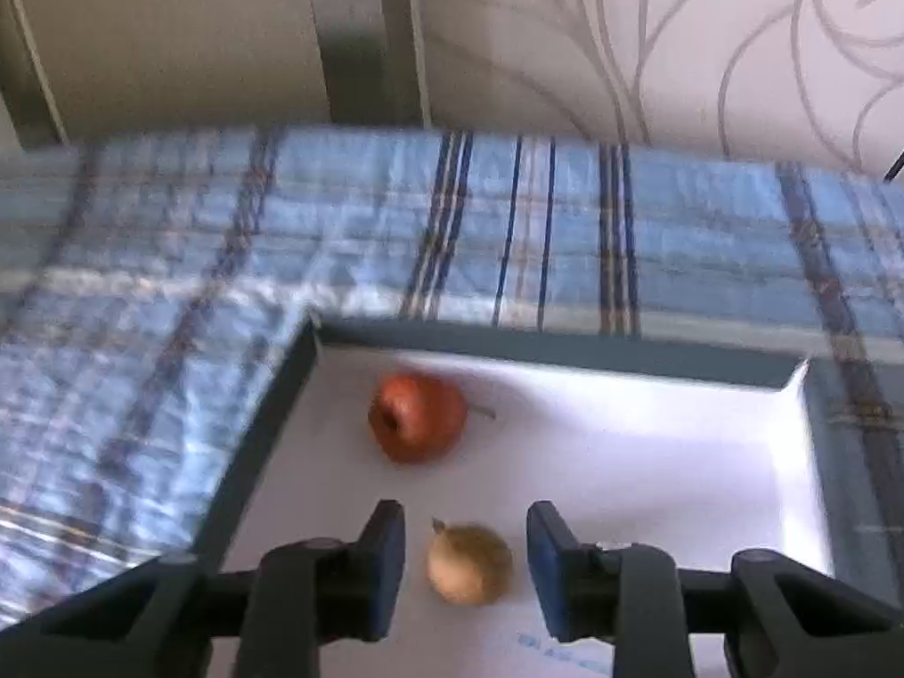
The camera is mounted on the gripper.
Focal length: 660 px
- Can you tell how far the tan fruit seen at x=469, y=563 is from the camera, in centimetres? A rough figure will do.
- 18 cm or so.
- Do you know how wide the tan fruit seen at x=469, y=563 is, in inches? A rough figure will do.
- I'd say 1 in.
